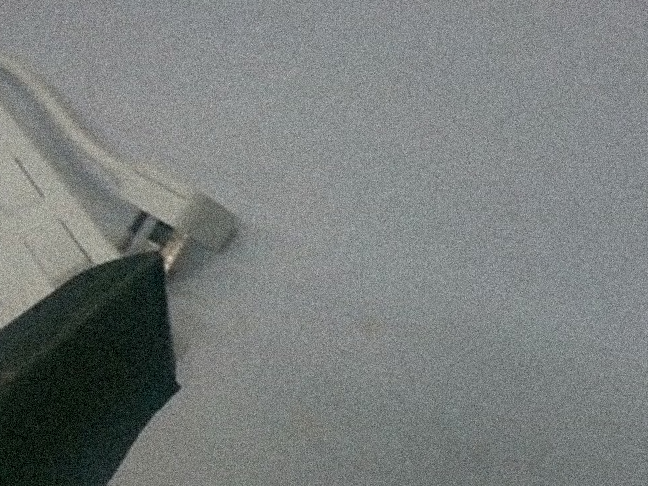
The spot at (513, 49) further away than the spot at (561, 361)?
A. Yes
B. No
A.
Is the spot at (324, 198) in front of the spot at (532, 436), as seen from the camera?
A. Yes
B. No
B.
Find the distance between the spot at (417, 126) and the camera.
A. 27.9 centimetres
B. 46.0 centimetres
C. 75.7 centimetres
A.
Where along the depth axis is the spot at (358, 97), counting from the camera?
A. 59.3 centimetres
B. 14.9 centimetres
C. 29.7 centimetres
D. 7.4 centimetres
C.
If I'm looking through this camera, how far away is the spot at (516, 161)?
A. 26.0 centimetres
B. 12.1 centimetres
A.
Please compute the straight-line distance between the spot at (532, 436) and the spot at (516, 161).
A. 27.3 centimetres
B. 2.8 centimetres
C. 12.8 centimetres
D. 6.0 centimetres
C.
